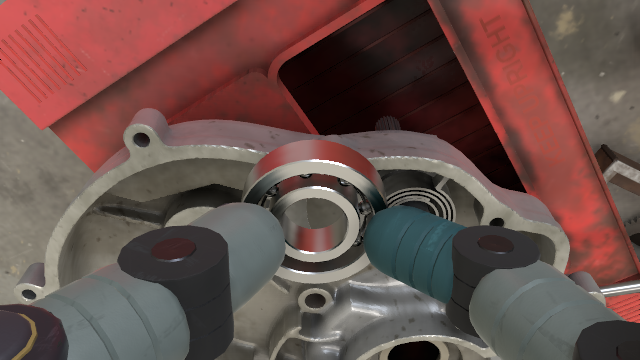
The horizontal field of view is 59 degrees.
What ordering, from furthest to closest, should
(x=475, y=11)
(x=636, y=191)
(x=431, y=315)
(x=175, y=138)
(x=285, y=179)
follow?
(x=636, y=191) > (x=431, y=315) > (x=475, y=11) > (x=175, y=138) > (x=285, y=179)

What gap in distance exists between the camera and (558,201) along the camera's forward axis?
0.367 meters

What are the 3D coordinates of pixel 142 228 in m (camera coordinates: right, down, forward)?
(-0.099, 0.027, 0.318)

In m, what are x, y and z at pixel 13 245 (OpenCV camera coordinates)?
(-0.338, 0.072, 0.629)

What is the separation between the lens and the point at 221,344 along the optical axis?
168mm

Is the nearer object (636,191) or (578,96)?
(578,96)

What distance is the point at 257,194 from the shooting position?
0.204 m

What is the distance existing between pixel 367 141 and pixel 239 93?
8.8cm

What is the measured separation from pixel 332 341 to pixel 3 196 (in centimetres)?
42.9

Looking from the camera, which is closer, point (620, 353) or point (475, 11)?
point (620, 353)

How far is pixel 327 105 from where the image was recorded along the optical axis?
536 millimetres

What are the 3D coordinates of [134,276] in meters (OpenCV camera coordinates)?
(-0.050, 0.026, 0.152)

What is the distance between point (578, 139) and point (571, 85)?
215 mm

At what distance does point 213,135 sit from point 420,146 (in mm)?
95

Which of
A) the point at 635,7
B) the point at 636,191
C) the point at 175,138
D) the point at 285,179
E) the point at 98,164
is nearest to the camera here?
the point at 285,179

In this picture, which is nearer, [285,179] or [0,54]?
[285,179]

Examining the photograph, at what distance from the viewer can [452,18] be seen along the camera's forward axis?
0.991 feet

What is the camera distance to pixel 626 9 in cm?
49.4

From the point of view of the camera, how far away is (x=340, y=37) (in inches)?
19.70

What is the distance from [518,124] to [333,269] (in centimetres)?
17.3

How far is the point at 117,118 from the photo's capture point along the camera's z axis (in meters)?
0.332

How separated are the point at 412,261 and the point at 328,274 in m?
0.050

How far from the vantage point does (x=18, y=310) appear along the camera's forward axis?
0.443 feet
